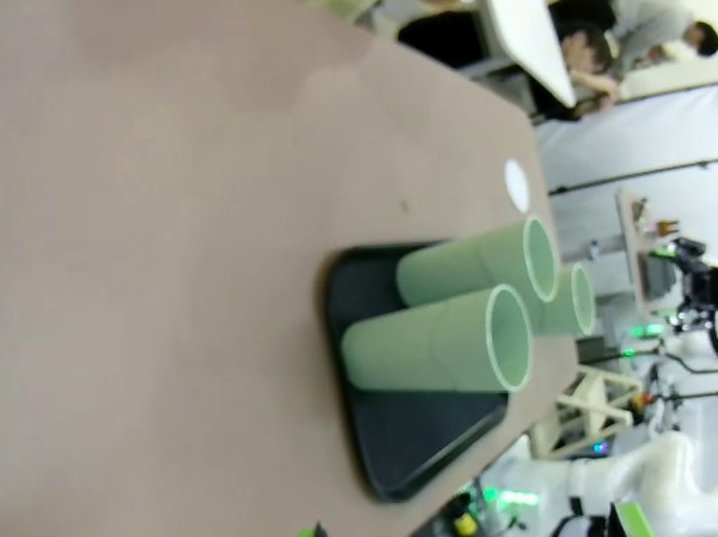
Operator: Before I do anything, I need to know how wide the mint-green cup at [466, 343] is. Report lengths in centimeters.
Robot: about 7.3 centimeters
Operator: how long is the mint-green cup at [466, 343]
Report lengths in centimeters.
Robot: about 17.1 centimeters
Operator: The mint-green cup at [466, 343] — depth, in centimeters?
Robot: about 39.0 centimeters
